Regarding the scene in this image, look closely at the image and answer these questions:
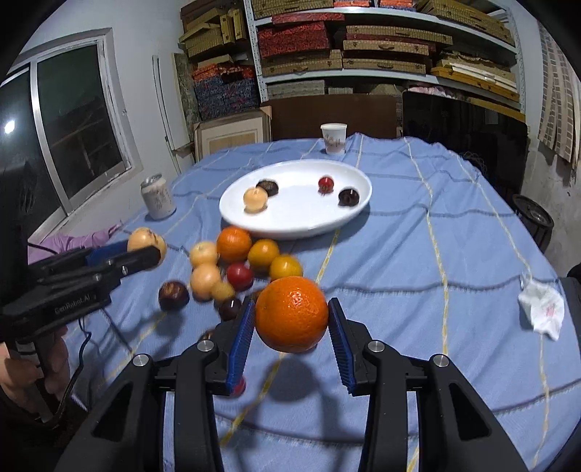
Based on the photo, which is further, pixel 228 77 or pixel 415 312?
pixel 228 77

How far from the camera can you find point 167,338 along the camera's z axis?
20.8cm

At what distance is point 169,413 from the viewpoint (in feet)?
0.454

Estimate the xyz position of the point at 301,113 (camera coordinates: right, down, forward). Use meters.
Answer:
(0.065, -0.879, 1.272)

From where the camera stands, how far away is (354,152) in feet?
1.937

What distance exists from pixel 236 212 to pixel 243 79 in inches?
59.43

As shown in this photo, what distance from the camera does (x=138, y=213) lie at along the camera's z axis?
0.476 metres

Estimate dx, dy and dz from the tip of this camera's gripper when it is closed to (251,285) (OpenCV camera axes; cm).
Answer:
(-4.8, 0.7, 12.9)

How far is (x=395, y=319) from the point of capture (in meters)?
0.196

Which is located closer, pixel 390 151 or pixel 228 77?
pixel 390 151

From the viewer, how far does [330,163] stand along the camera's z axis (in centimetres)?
43.1

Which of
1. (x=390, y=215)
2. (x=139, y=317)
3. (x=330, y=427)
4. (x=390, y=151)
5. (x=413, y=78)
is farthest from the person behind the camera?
(x=413, y=78)

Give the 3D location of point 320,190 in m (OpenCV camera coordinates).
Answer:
(0.053, -0.107, 0.404)

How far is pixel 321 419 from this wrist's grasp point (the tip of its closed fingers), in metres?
0.096

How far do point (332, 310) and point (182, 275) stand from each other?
245mm

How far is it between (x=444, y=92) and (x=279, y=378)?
5.524ft

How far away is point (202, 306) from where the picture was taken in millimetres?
241

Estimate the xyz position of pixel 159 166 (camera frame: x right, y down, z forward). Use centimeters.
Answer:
(-95.0, -58.1, 132.7)

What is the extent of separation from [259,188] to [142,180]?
134.1 centimetres

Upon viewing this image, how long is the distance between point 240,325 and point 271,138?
151.0cm

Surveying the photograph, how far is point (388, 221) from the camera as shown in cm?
31.6

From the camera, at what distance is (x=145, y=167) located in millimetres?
1218

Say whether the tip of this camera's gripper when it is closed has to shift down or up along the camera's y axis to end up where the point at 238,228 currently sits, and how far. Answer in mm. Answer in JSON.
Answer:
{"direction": "up", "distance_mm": 62}

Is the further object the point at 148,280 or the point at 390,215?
the point at 390,215

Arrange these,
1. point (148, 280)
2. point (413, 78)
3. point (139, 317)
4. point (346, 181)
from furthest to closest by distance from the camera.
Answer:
point (413, 78) > point (346, 181) > point (148, 280) > point (139, 317)

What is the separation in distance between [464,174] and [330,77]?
3.905 ft

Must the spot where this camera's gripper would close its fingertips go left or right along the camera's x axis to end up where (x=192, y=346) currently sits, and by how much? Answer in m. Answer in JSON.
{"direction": "left", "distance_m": 0.039}
